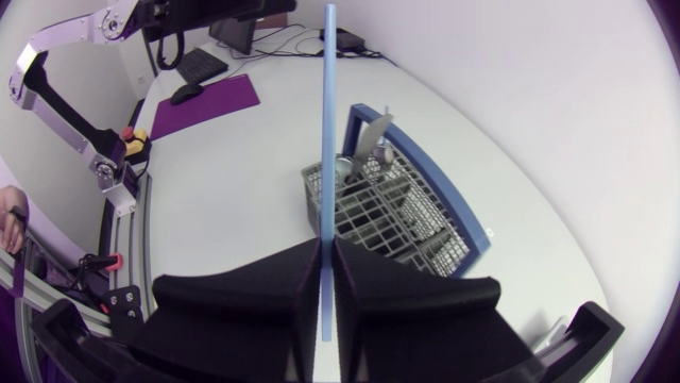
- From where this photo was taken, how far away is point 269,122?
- 585 mm
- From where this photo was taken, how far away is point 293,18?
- 1629 mm
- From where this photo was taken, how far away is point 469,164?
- 514 mm
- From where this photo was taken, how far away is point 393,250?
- 247 mm
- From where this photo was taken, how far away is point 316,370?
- 247 mm
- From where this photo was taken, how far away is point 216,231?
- 383 mm
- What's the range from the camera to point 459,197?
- 176 mm
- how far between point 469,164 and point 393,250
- 393 mm
